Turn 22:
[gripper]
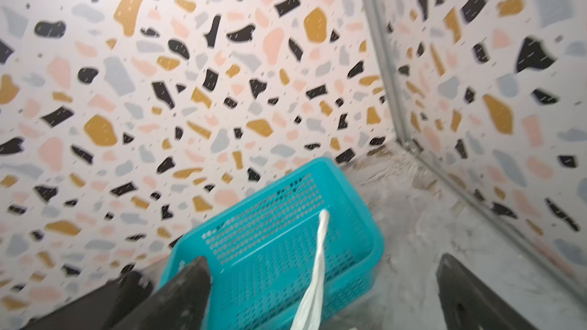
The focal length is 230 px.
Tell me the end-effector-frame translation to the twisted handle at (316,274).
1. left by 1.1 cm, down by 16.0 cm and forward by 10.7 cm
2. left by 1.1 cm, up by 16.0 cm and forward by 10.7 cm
1.
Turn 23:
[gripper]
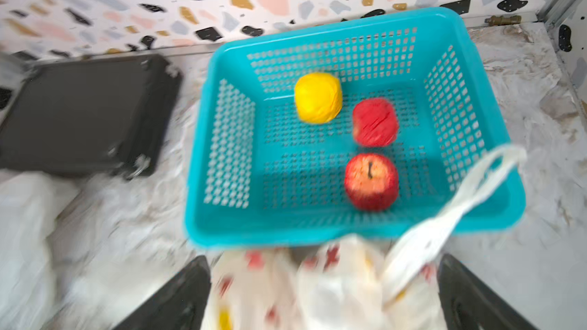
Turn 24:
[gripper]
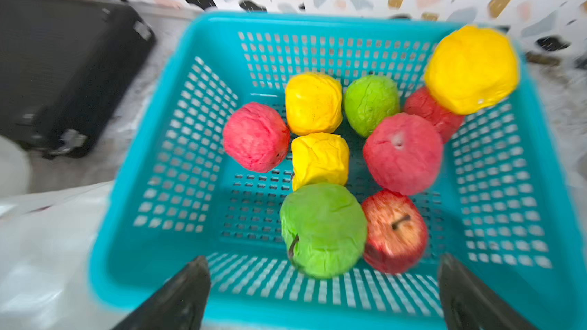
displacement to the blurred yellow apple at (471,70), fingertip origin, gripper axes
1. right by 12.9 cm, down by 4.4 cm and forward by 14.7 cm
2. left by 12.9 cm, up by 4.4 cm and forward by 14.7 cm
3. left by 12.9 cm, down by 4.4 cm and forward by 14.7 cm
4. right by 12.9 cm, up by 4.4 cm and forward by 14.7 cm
4.
